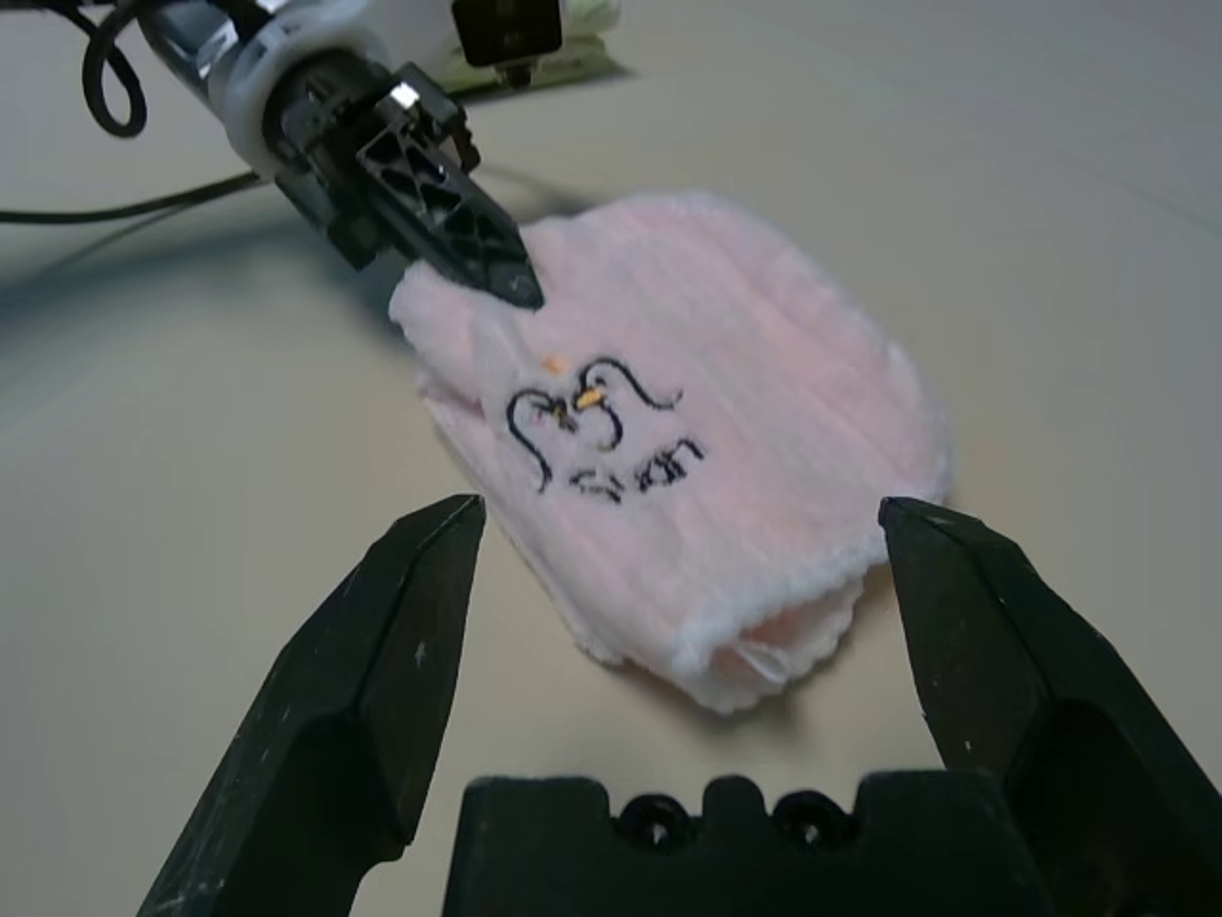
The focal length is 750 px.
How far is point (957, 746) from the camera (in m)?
0.094
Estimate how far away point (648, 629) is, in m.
0.184
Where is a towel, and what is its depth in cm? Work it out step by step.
Position in the image: (762, 384)
Opposite edges: (508, 537), (856, 306)
Size in pixels = sqrt((856 - 508)^2 + (537 - 306)^2) = 418 px
True size ≈ 13.9 cm
Depth = focal length * true size / size in pixels = 750 * 13.9 / 418 = 24.9 cm
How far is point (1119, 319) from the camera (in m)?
0.329
